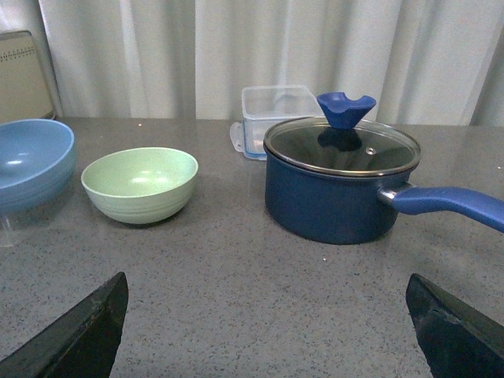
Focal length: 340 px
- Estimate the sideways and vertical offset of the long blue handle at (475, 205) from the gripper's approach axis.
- Right: 7.0 inches and down: 2.3 inches
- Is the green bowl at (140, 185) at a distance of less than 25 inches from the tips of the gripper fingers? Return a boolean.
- True
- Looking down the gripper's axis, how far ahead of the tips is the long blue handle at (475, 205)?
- Approx. 5.8 inches
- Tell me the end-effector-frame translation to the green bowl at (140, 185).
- Left: 5.2 inches, down: 5.3 inches and forward: 13.1 inches
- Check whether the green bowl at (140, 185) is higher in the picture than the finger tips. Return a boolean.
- True
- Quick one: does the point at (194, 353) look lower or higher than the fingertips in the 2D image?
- Lower
